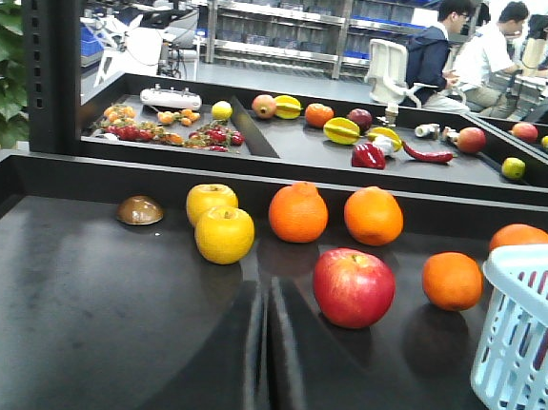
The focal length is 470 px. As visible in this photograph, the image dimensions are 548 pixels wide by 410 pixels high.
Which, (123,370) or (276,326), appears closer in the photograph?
(276,326)

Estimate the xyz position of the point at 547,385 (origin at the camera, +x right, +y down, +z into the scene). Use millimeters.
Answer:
(226, 150, 402)

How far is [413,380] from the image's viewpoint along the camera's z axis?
512 millimetres

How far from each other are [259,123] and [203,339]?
3.313 ft

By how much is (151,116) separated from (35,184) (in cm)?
60.2

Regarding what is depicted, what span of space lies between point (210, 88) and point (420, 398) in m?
1.23

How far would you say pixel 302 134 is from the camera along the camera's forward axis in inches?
54.83

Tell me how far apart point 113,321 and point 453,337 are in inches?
15.90

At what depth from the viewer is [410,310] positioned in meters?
0.63

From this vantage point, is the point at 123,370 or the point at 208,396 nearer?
the point at 208,396

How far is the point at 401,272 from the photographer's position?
729 mm

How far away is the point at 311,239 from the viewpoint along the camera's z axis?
749 millimetres

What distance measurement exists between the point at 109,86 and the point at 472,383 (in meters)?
1.18

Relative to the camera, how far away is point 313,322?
0.09m

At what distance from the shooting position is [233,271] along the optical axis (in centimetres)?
65.3

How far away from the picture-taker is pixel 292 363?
0.08m

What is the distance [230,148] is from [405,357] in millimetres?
748

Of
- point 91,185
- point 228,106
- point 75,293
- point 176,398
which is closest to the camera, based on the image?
point 176,398

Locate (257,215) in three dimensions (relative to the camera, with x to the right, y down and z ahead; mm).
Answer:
(-28, 19, 823)

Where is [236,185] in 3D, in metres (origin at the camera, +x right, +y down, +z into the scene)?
(-0.063, -0.034, 0.795)

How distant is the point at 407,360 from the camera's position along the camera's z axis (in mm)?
540

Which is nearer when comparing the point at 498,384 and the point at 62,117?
the point at 498,384

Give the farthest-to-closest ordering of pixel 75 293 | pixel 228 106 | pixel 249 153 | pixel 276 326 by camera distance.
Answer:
pixel 228 106 > pixel 249 153 > pixel 75 293 > pixel 276 326
